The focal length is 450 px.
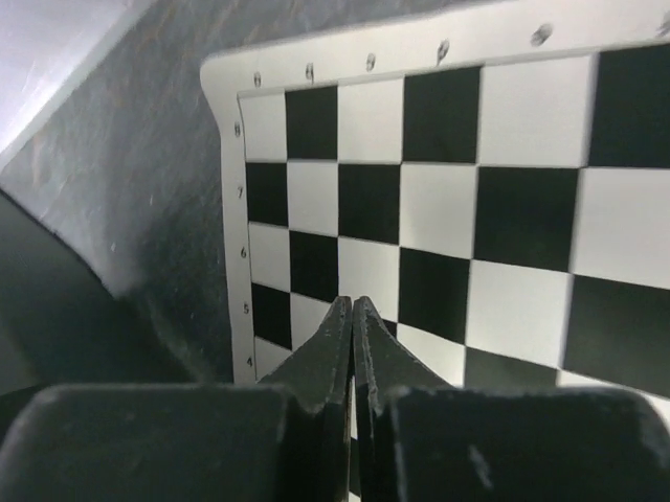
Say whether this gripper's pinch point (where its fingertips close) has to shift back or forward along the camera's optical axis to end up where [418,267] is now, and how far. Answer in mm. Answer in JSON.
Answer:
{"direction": "forward", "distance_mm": 51}

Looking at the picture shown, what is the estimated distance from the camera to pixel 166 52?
311 mm

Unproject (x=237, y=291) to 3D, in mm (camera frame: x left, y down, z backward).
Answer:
(64, 26, -301)

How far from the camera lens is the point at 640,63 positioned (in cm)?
13.3

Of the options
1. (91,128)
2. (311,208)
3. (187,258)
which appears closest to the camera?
(311,208)

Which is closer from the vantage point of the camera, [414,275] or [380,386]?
[380,386]

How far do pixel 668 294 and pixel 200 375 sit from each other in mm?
312

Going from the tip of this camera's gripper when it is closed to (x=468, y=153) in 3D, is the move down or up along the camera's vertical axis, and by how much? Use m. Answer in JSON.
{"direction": "up", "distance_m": 0.056}

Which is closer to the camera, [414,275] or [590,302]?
[590,302]

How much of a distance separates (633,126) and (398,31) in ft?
0.33

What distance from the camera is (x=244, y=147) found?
270 millimetres

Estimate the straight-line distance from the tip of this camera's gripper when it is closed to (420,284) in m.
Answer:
0.06

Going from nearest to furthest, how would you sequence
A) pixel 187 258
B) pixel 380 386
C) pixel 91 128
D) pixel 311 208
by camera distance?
pixel 380 386, pixel 311 208, pixel 187 258, pixel 91 128

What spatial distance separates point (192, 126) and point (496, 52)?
0.21 meters

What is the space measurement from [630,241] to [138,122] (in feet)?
1.11

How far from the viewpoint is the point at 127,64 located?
1.157ft

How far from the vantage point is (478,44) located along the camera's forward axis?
0.17 meters

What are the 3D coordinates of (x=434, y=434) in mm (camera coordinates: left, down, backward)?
(-7, 13, -32)

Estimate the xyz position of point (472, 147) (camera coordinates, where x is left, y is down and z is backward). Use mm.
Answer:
(-54, -40, -174)

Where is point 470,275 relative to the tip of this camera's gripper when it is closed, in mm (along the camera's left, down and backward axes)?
(-50, -7, -34)

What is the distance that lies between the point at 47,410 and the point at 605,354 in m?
0.17

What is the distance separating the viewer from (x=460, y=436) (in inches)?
1.24

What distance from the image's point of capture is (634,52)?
13.4 cm

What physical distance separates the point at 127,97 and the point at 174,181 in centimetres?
8.8

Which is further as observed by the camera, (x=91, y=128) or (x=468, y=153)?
(x=91, y=128)

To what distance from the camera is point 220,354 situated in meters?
0.33

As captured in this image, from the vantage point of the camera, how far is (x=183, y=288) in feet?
1.14
